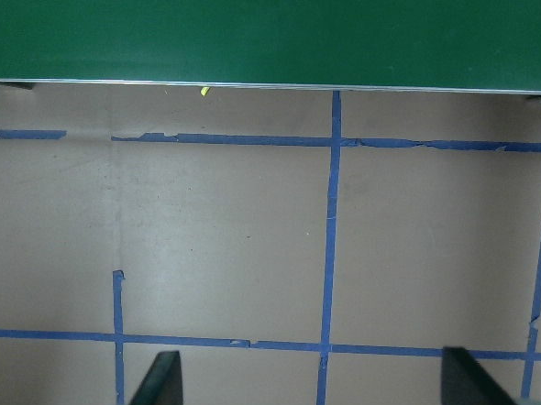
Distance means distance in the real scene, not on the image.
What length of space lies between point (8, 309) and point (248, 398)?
0.31 metres

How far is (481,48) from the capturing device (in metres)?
0.38

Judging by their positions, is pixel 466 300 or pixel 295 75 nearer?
pixel 295 75

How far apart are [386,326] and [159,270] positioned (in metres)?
0.28

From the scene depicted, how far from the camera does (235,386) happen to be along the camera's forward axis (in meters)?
0.52

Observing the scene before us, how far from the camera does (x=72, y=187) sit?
49.3 cm

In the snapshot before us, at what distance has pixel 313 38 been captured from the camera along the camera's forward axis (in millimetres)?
384

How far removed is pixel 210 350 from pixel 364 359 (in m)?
0.18

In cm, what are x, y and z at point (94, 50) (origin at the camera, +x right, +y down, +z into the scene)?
(-16.3, -14.1, 39.6)

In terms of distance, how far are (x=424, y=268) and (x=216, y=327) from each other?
25.3cm

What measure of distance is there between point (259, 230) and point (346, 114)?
0.16 metres

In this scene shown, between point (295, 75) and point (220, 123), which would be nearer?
point (295, 75)

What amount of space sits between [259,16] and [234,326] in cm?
34.1

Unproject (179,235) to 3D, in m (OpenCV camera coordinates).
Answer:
(-0.106, 0.038, 0.494)

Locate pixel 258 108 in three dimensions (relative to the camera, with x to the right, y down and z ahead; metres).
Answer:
(-0.014, -0.104, 0.470)

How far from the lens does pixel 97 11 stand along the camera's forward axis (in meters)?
0.39

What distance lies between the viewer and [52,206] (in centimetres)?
49.7

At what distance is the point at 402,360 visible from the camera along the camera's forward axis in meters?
0.50

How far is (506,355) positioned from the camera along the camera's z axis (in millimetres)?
494

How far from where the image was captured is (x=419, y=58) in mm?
382
